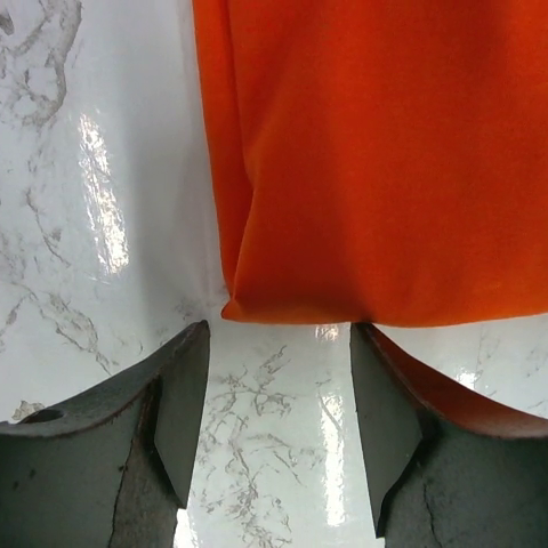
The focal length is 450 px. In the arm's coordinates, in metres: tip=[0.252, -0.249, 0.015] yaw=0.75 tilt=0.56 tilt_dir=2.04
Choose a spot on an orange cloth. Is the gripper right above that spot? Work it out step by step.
Orange cloth: at (427, 160)
Spot straight below the gripper: (274, 322)
Error right in the image: about 0.039 m
Error up in the image: about 0.057 m
Image right, in the arm's axes = (cos(yaw), sin(yaw)) = (cos(0.75), sin(0.75)) = (0.732, 0.682)
Image up, in the arm's axes = (-sin(yaw), cos(yaw)) = (-0.682, 0.732)
Move = error right * image right + error up * image up = 0.039 * (0.732, 0.682) + 0.057 * (-0.682, 0.732) = (-0.010, 0.068) m
New position = tip + move = (0.252, -0.249) + (-0.010, 0.068) = (0.242, -0.181) m
Distance to move = sqrt((-0.010)^2 + 0.068^2) = 0.069 m
Lined up (within 0.02 m)? 0.069 >= 0.02, so no
